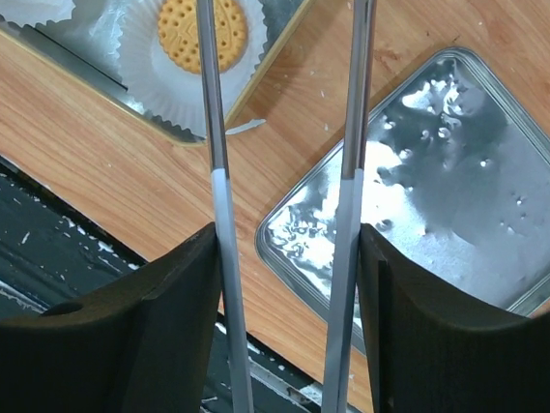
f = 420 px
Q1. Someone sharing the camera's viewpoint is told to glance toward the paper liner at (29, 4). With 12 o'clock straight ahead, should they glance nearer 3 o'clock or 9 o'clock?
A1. 9 o'clock

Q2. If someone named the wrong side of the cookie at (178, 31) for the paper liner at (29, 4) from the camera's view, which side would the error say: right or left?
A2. Right

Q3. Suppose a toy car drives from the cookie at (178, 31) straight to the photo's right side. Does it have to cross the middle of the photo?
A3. Yes

